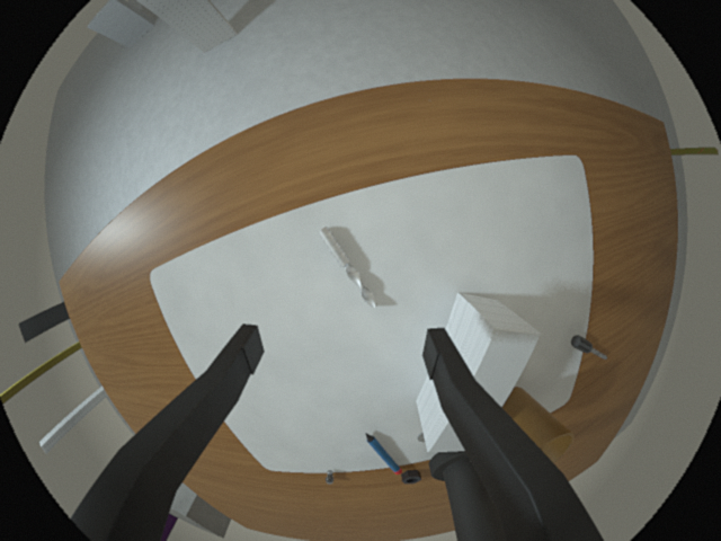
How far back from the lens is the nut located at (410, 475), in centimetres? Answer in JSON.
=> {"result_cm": 24.3}
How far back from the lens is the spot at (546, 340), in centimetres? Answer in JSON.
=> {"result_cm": 19.7}
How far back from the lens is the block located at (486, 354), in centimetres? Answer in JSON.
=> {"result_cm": 12.5}
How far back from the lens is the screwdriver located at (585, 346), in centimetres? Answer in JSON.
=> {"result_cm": 18.2}
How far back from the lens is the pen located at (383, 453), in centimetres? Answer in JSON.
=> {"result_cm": 22.7}
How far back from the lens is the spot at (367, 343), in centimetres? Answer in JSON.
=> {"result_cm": 20.0}
